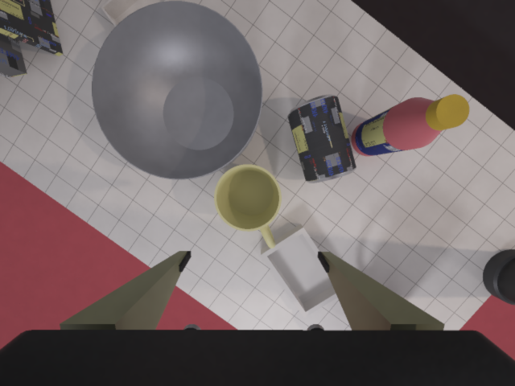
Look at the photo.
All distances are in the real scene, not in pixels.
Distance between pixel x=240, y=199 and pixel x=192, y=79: 211 millimetres
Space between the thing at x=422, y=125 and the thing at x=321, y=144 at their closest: 21 millimetres
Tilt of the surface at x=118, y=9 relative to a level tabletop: 89°
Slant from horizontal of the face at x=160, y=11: 88°
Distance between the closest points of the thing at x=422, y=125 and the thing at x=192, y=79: 149 millimetres
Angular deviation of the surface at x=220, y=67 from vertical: 46°
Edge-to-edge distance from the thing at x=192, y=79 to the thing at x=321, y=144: 43 millimetres
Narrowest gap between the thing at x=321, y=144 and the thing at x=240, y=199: 44 millimetres
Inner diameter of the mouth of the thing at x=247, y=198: 82 millimetres
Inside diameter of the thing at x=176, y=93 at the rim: 210 millimetres
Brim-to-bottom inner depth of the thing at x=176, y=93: 89 millimetres
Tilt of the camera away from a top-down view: 5°
